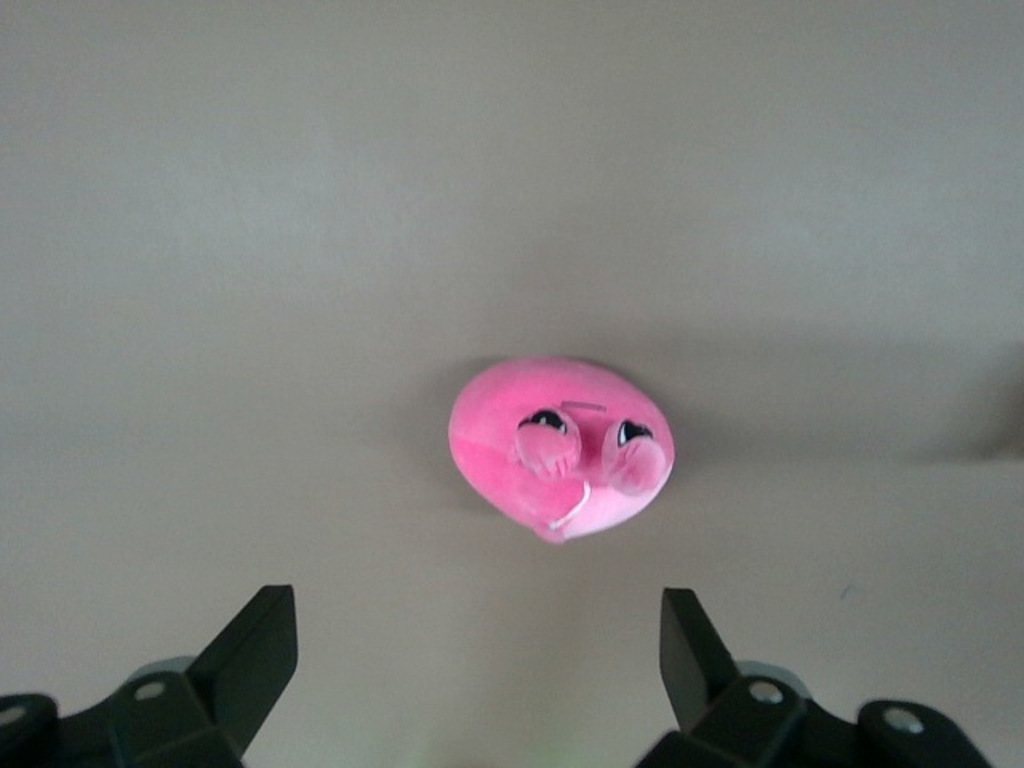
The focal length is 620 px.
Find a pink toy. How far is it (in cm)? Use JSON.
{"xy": [556, 439], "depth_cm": 41.5}
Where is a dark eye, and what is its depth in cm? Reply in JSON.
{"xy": [631, 431], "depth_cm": 43.9}
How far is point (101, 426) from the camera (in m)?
0.601
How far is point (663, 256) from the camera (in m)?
0.578
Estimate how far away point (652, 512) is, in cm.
62.8
